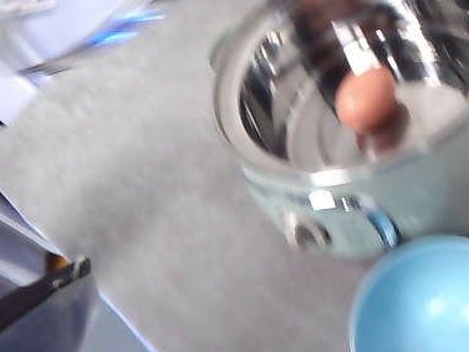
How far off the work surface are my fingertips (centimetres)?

28.7 cm

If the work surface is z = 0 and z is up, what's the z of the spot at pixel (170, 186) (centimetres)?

0.0 cm

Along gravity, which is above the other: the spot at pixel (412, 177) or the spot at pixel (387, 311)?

The spot at pixel (412, 177)

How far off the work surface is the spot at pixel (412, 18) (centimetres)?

8.2 cm

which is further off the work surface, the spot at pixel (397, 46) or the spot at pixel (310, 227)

The spot at pixel (310, 227)

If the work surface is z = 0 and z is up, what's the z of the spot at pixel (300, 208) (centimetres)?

10.4 cm

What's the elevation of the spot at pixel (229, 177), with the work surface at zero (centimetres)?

0.0 cm

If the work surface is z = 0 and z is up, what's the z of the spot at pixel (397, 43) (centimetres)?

6.2 cm

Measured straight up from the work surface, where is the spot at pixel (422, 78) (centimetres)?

2.8 cm

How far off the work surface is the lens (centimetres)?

39.8 cm

